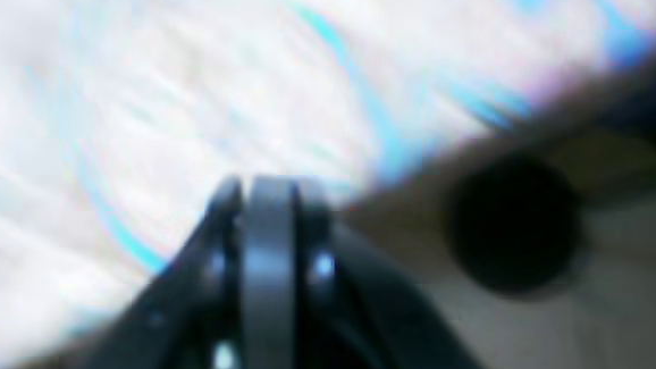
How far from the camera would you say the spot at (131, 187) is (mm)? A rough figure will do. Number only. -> 176
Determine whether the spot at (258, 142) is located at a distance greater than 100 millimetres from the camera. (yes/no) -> yes
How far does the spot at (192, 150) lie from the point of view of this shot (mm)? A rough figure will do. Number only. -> 181
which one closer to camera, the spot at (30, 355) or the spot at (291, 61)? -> spot at (30, 355)
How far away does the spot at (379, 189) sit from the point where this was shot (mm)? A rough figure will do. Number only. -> 193
